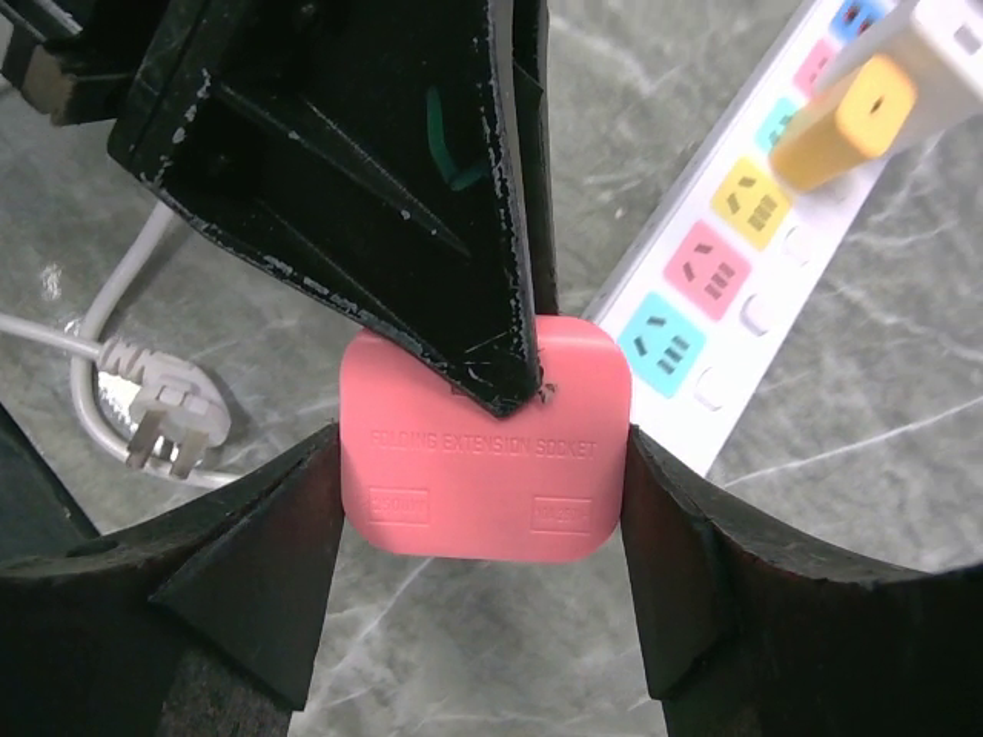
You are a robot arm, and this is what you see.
Poking the power strip so it moves away from the image's vertical centre line: right or left side? -> left
If an object at the centre and the white adapter located at x=930, y=37 were listed from right to left, would the white adapter located at x=930, y=37 be listed after or before the centre object? -> before
If the power strip swapped spots with whatever lies at the centre of the frame, would the power strip head left or right? -> left
